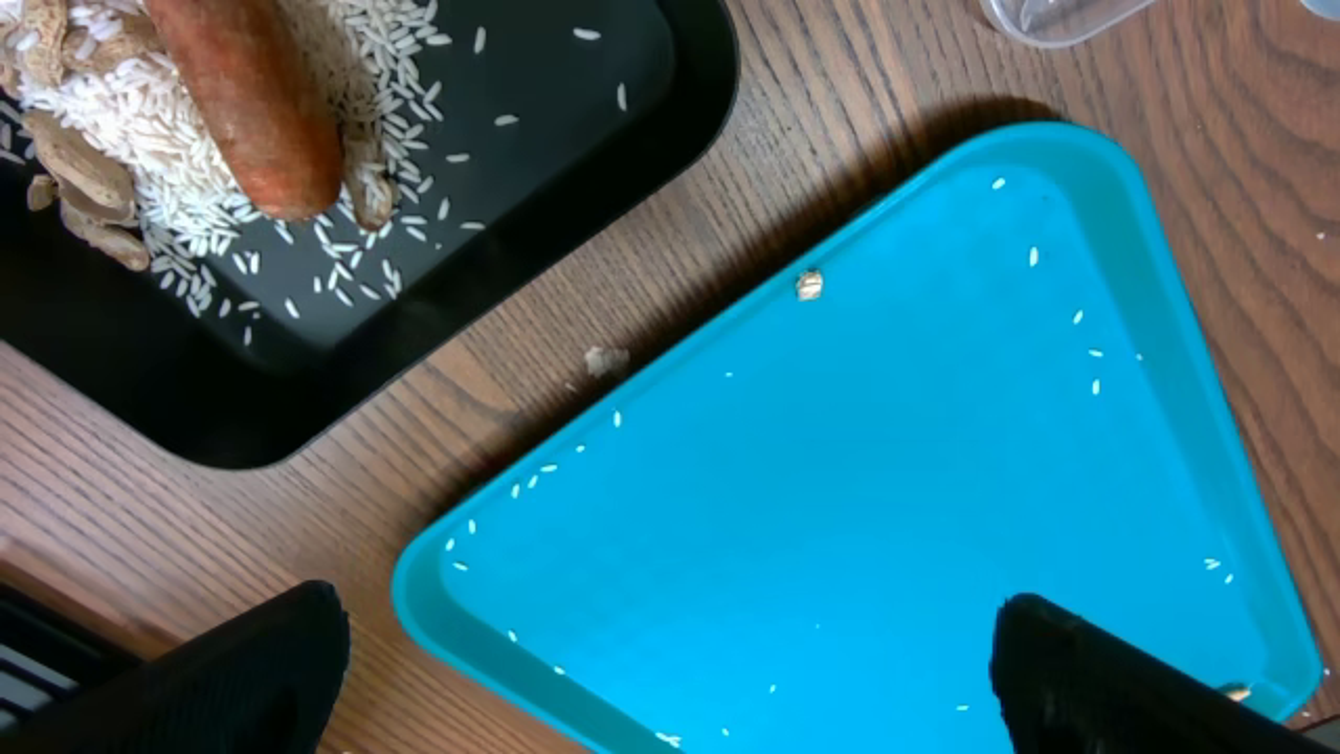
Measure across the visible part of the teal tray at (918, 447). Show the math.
Actual size: about 31.5 cm
Opposite edges: (464, 674), (1220, 394)
Size in the image = sqrt((1220 - 464)^2 + (674 - 394)^2) = 806 px
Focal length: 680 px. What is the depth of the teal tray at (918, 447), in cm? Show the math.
Depth = focal length * actual size / size in the image = 680 * 31.5 / 806 = 26.6 cm
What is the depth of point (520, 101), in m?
0.186
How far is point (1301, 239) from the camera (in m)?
0.239
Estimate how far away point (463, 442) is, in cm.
24.6
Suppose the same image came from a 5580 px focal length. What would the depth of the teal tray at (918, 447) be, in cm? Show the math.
Depth = focal length * actual size / size in the image = 5580 * 31.5 / 806 = 218.1 cm
